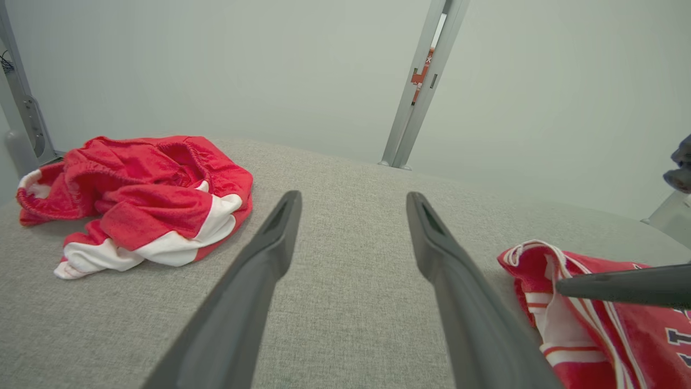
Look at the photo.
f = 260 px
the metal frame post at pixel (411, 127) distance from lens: 73 centimeters
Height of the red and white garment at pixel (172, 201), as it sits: 7 centimeters
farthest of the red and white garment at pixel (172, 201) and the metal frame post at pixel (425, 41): the metal frame post
